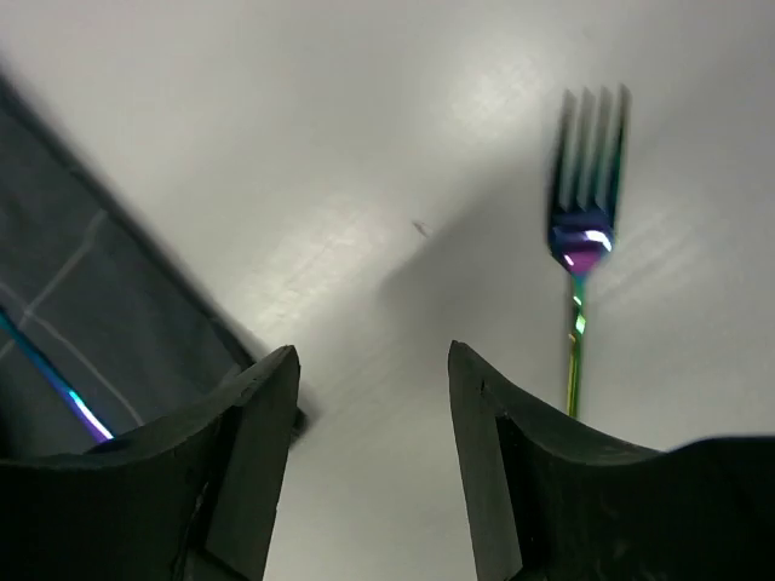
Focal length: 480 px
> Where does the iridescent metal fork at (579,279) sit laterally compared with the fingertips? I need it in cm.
7.3 centimetres to the right.
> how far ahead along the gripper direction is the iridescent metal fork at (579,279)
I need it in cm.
3.3 centimetres.
